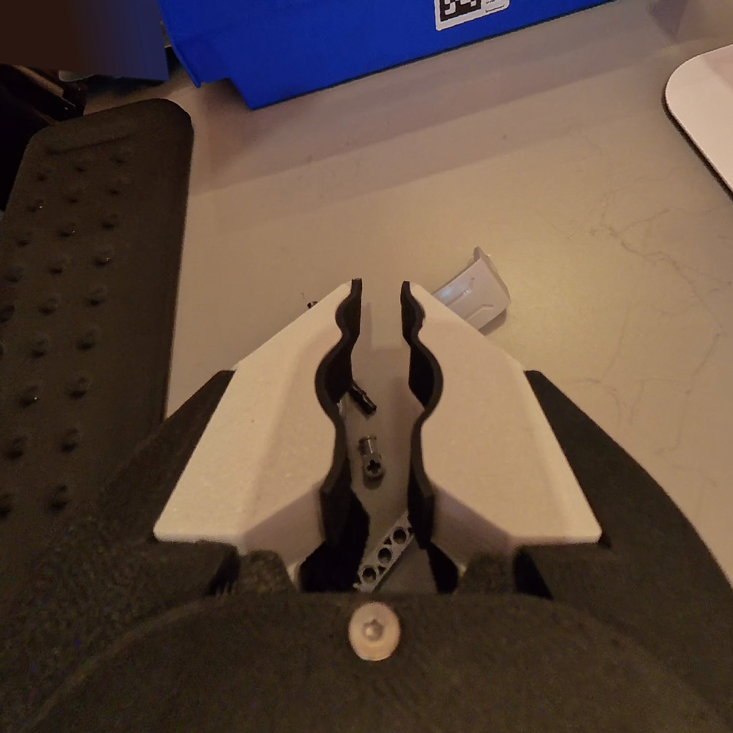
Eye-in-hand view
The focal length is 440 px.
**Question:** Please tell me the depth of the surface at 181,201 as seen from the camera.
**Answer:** ~9.2 in

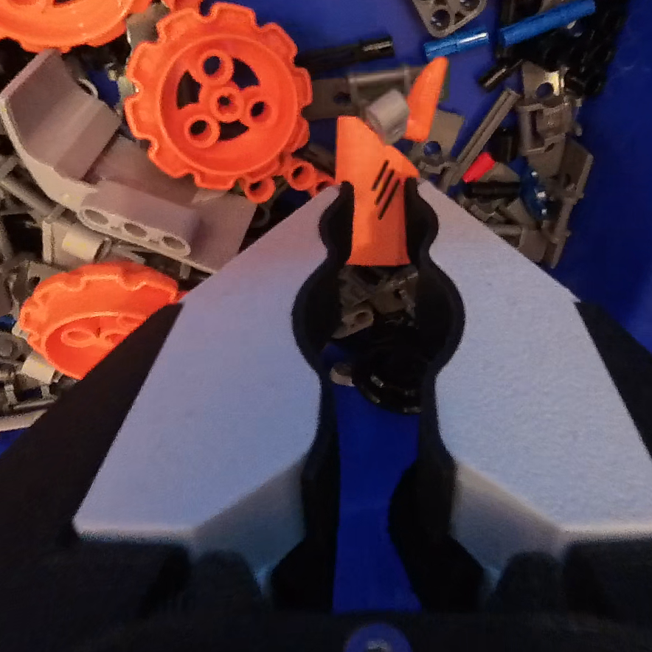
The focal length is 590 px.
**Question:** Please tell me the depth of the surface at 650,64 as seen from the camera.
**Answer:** ~5.0 in

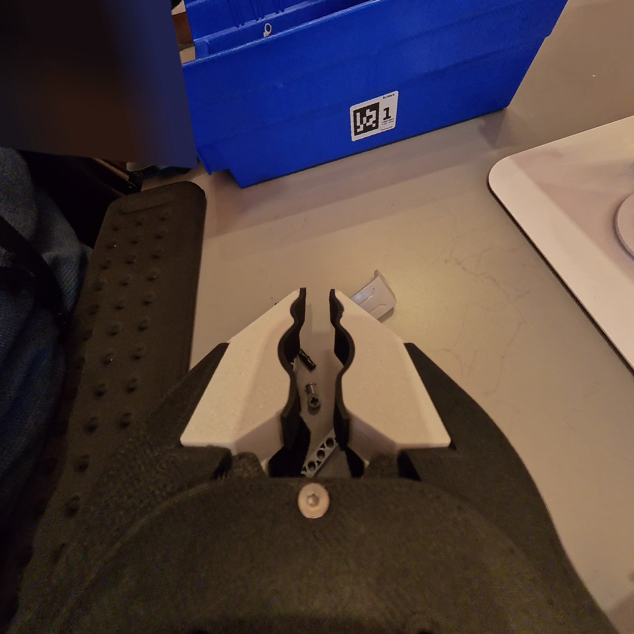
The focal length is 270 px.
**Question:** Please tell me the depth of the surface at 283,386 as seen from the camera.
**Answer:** ~3.0 in

